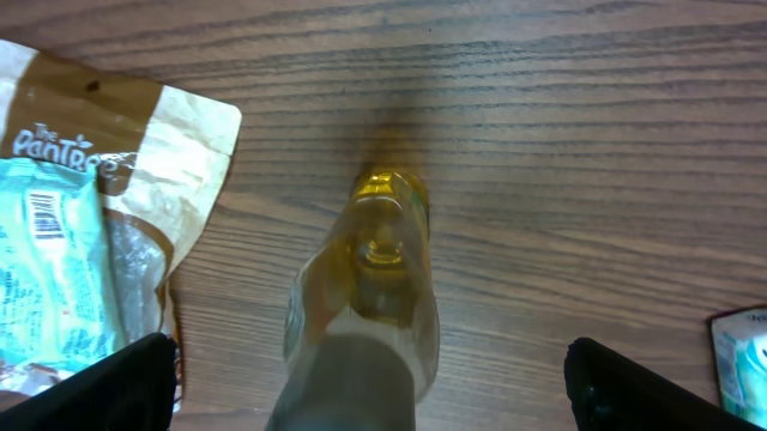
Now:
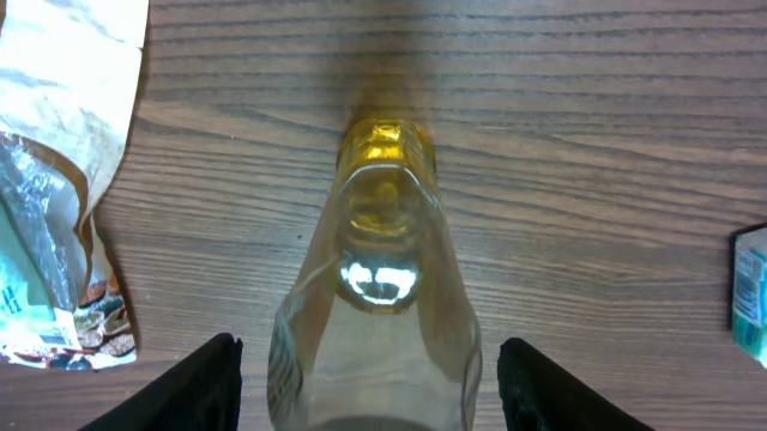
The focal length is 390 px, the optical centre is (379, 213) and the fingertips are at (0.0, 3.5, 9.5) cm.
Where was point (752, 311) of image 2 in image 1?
[735, 392]
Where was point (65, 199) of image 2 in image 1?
[156, 265]
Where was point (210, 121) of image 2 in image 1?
[272, 209]
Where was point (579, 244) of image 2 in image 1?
[573, 322]
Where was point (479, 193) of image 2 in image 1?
[485, 274]
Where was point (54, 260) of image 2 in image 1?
[139, 314]
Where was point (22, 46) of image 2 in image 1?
[152, 155]
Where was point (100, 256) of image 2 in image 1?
[168, 313]
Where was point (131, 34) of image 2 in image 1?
[225, 146]
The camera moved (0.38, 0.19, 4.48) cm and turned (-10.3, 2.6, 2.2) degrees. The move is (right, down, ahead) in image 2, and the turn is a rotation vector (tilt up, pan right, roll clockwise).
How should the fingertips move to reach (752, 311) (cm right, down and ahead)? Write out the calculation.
Match in image 1: (735, 392)
Lens distortion: small
Without the rotation = (735, 392) rotated by (10.3, -2.6, -2.2) degrees = (689, 296)
Shift in x = 689 − 752 = -63 px
Pixels from centre = 689 − 379 = 310 px
Depth = (focal length × move right − pixels from centre × move ahead) ÷ shift = (390 × 0.38 − 310 × 4.48) ÷ (-63) = (148.2 − 1388.8) ÷ (-63) = -1240.6 ÷ (-63) = 19.7 cm
Right of the camera ≈ 19.0 cm
Down from the camera ≈ 5.0 cm
From the fingertips = (right, down, depth) − fingertips = (19.0, 5.0, 19.7) − (0.0, 3.5, 9.5) = (19.0, 1.5, 10.2) cm
Is that point where the fingertips would close? no
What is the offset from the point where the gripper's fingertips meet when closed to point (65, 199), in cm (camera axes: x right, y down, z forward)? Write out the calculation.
Match in image 1: (156, 265)
Lens distortion: small
Without the rotation = (156, 265) rotated by (10.3, -2.6, -2.2) degrees = (135, 204)
Shift in x = 135 − 65 = 70 px
Pixels from centre = 135 − 379 = -244 px
Depth = (focal length × move right − pixels from centre × move ahead) ÷ shift = (390 × 0.38 − (-244) × 4.48) ÷ 70 = (148.2 − (-1093.12)) ÷ 70 = 1241.32 ÷ 70 = 17.7 cm
Right of the camera ≈ -14.5 cm
Down from the camera ≈ -0.6 cm
From the fingertips = (right, down, depth) − fingertips = (-14.5, -0.6, 17.7) − (0.0, 3.5, 9.5) = (-14.5, -4.1, 8.2) cm
Is that point where the fingertips would close? no
